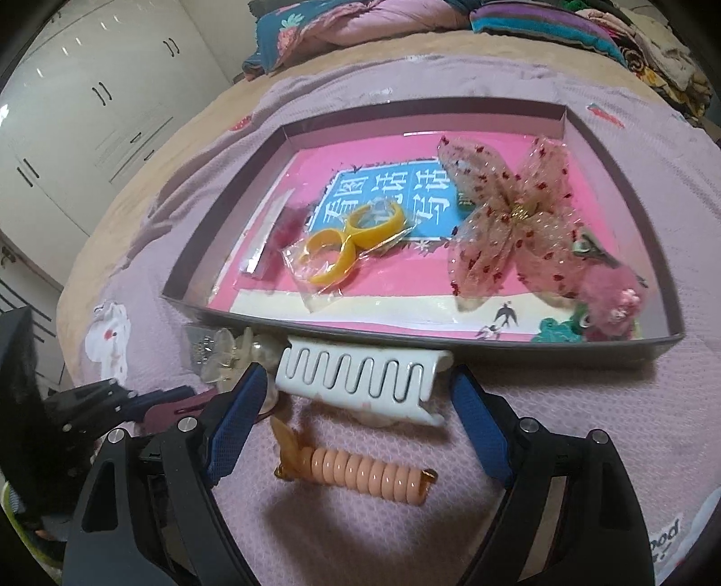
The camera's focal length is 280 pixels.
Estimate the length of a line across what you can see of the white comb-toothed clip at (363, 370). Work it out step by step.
Real size ~ 2.6 cm
Opposite edges: (358, 413), (367, 346)
Size in the image = sqrt((367 - 358)**2 + (413 - 346)**2) = 68 px
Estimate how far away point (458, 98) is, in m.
0.195
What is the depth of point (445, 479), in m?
0.097
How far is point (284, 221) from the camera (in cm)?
19.1
